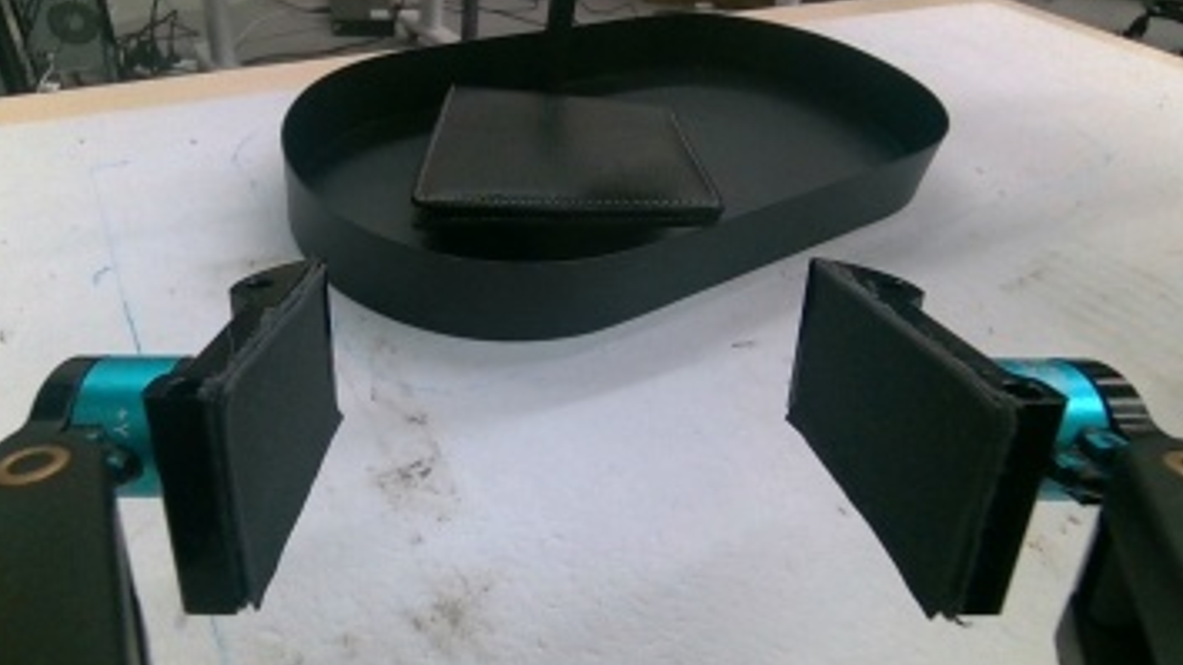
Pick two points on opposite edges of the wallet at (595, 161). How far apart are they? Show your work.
True size ≈ 9.6 cm
Opposite edges: (429, 148), (702, 170)
Size in the image = √((702 − 429)² + (170 − 148)²) = 274 px
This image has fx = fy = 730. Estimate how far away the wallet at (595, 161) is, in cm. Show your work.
Depth = focal length × true size / size in the image = 730 × 9.6 / 274 = 25.6 cm
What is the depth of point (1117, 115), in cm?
41.3
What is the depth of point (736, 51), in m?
0.39
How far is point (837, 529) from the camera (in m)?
0.18
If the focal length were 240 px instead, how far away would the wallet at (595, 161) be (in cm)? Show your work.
Depth = focal length × true size / size in the image = 240 × 9.6 / 274 = 8.4 cm
